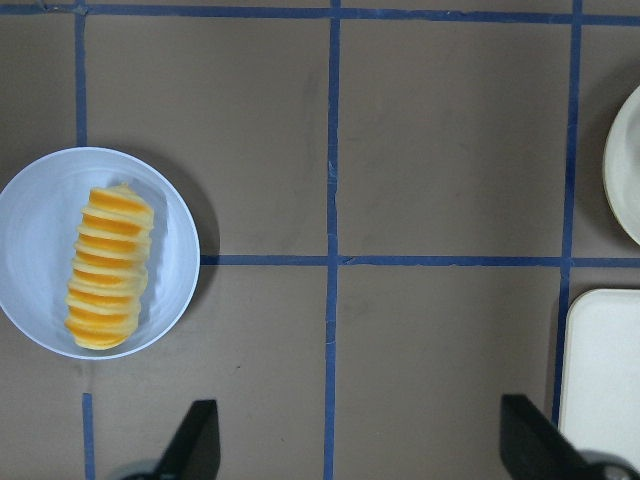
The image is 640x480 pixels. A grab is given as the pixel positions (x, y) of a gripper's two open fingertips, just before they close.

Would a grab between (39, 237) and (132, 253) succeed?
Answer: No

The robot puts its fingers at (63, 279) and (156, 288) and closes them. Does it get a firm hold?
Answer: Yes

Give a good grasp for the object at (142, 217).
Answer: [[69, 256], [156, 271]]

